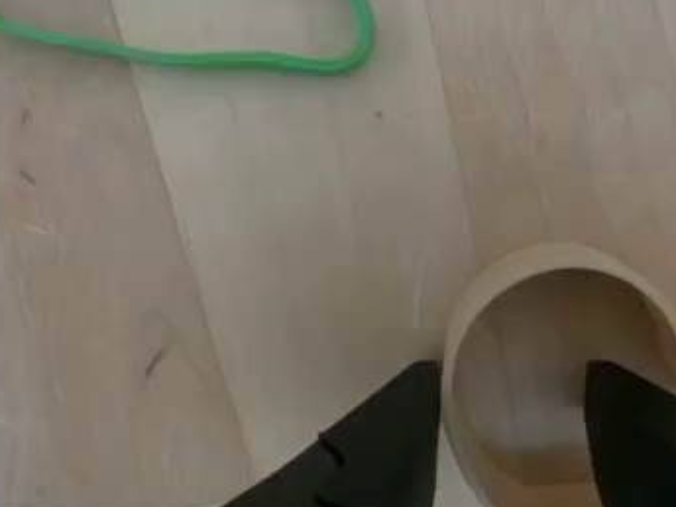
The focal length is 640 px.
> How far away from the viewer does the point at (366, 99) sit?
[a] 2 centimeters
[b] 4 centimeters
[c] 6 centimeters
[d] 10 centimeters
d
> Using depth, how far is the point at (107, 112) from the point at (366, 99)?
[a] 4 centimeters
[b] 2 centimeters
a
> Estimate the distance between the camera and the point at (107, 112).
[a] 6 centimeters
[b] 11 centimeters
b
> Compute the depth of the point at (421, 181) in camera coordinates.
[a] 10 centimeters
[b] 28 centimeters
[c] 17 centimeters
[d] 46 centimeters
a
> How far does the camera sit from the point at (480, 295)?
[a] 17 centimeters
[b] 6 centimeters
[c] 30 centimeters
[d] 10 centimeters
d
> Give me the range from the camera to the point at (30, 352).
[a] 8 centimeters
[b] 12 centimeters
b
